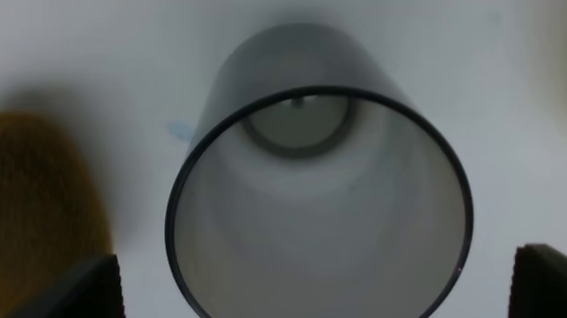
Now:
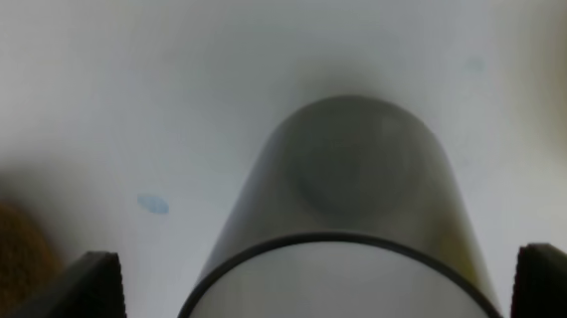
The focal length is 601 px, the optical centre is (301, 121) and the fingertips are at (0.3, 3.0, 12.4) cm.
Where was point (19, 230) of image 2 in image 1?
[59, 140]
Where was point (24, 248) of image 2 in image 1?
[64, 157]
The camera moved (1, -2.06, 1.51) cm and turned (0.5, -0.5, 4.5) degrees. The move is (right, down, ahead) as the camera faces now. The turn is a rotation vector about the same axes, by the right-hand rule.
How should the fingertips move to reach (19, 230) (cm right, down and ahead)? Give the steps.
Match in image 1: (59, 140)
Lens distortion: small
Without the rotation = (59, 140) rotated by (-0.5, 0.5, -4.5) degrees = (67, 164)
Shift in y = 164 - 230 = -66 px
Pixels from centre = 164 - 121 = 43 px
Depth = (focal length · move down - pixels from centre · move ahead) / shift = (601 · (-2.06) - 43 · 1.51) / (-66) = (-1238.06 - 64.93) / (-66) = -1302.99 / (-66) = 19.7 cm
Right of the camera ≈ -9.1 cm
Down from the camera ≈ 3.5 cm
Offset = (right, down, depth) - fingertips = (-9.1, 3.5, 19.7) - (0.3, 3.0, 12.4) = (-9.4, 0.5, 7.3) cm
Between the fingers? no
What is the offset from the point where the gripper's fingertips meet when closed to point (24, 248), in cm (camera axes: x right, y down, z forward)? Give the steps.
Match in image 1: (64, 157)
Lens distortion: small
Without the rotation = (64, 157) rotated by (-0.5, 0.5, -4.5) degrees = (74, 180)
Shift in y = 180 - 248 = -68 px
Pixels from centre = 180 - 121 = 59 px
Depth = (focal length · move down - pixels from centre · move ahead) / shift = (601 · (-2.06) - 59 · 1.51) / (-68) = (-1238.06 - 89.09) / (-68) = -1327.15 / (-68) = 19.5 cm
Right of the camera = (x - centre x) · depth / focal length = (24 - 301) · 19.5 / 601 = -9.0 cm
Down from the camera = (y - centre y) · depth / focal length = (248 - 121) · 19.5 / 601 = 4.1 cm
Offset = (right, down, depth) - fingertips = (-9.0, 4.1, 19.5) - (0.3, 3.0, 12.4) = (-9.3, 1.1, 7.1) cm
Between the fingers? no
